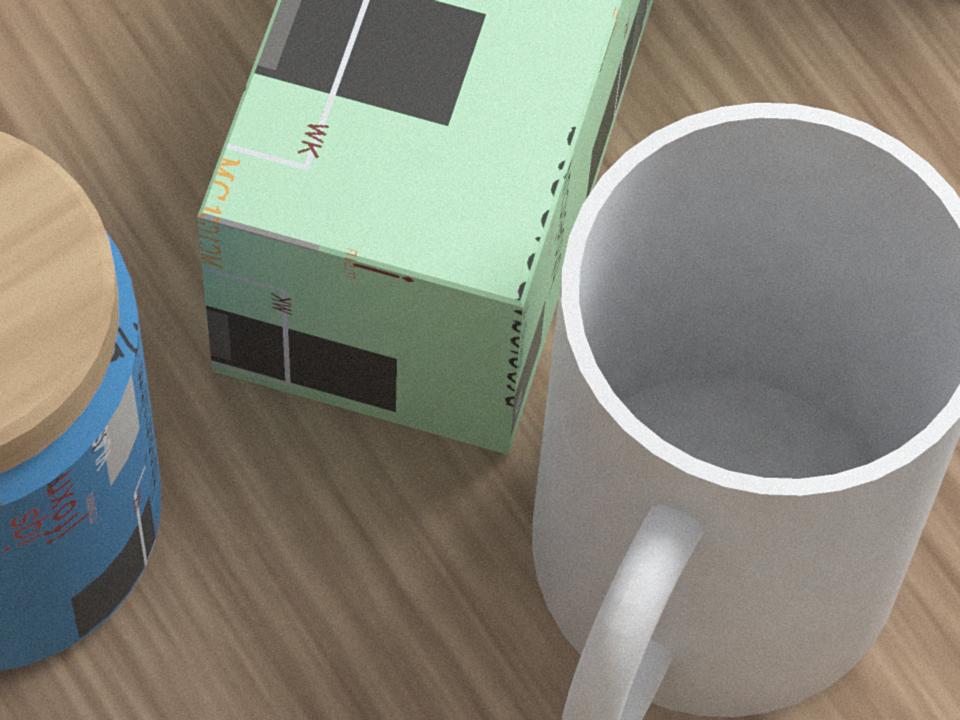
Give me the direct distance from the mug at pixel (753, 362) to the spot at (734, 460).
2.0 centimetres
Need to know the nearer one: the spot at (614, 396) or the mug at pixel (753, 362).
The spot at (614, 396)
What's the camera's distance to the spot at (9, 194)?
60.9 centimetres
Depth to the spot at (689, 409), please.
70.7 centimetres
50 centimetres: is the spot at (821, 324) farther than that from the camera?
Yes
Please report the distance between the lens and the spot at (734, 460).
70.3 centimetres
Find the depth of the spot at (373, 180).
65.2 centimetres
